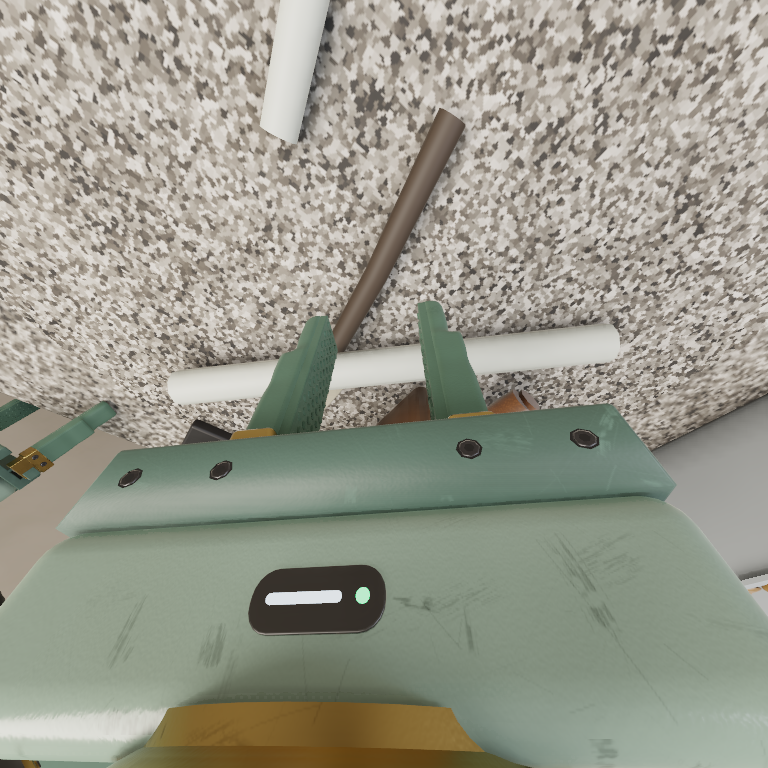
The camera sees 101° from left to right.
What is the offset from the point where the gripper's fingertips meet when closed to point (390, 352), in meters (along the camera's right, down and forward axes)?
(0.010, -0.002, 0.144)

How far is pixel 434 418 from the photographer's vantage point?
3.64 inches

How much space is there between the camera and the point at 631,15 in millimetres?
179

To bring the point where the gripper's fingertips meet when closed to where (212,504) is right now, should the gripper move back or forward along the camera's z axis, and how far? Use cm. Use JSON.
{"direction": "back", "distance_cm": 9.1}

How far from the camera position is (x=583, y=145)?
216 millimetres

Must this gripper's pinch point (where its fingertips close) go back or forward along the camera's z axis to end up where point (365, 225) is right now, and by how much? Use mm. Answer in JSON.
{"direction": "forward", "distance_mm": 100}

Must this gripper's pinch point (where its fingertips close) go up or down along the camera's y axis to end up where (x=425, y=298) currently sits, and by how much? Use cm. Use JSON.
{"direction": "up", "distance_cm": 5.1}

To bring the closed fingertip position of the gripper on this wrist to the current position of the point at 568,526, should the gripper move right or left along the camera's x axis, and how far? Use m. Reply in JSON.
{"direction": "right", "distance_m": 0.031}

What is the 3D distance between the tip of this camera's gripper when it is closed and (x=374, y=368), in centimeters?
14.2

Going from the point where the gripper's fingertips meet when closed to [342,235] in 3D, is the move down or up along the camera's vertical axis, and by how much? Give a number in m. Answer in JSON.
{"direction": "up", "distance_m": 0.093}

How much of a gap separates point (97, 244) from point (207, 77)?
0.162 metres

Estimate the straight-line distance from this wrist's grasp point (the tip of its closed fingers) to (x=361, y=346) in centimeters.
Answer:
17.2

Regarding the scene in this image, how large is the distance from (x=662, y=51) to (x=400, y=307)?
22.3cm

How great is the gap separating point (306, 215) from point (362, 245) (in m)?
0.048

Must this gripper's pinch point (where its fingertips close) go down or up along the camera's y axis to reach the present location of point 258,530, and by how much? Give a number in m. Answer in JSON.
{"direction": "down", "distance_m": 0.052}

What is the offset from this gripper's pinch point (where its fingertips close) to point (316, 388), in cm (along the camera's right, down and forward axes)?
(-2.1, 2.9, -3.3)

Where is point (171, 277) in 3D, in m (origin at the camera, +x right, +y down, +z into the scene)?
(-0.188, -0.094, 0.279)

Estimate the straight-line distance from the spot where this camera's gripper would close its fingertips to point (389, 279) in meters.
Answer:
0.142

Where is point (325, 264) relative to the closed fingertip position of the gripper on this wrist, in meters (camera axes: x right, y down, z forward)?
(-0.046, -0.075, 0.119)

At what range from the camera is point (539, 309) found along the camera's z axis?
11.49 inches
